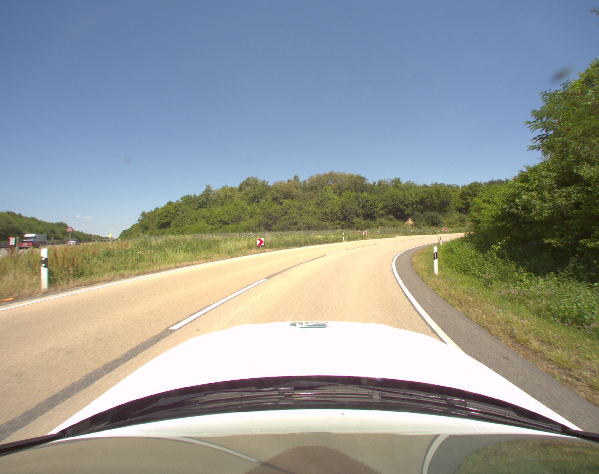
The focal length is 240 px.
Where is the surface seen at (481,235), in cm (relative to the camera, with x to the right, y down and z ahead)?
(1048, -8, 1336)

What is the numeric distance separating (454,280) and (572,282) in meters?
2.41

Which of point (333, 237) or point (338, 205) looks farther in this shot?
point (338, 205)

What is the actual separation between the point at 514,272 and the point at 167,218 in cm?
8745

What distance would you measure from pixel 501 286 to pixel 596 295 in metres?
1.79

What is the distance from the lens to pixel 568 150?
20.8 ft

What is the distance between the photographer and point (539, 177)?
7527 millimetres

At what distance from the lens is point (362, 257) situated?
44.0 ft

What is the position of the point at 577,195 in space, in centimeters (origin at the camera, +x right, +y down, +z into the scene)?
(795, -118, 655)

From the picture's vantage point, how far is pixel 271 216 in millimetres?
66587

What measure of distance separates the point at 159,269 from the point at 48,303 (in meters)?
4.19

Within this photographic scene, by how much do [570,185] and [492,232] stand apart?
5.05m

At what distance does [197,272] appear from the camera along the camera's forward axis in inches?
334

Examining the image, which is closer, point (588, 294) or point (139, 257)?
point (588, 294)

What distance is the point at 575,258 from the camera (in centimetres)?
655

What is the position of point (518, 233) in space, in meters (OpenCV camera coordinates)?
(7.83, -0.12, 8.27)

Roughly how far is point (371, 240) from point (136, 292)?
87.5 feet

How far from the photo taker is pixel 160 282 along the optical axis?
6.81 meters

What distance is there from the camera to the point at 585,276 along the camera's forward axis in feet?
18.6

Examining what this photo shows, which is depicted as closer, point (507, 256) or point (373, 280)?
point (373, 280)

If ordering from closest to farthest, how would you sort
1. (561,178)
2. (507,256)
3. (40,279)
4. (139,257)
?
(40,279), (561,178), (507,256), (139,257)

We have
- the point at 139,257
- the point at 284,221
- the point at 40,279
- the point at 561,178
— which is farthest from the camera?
the point at 284,221

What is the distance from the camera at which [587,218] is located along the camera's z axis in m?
5.93
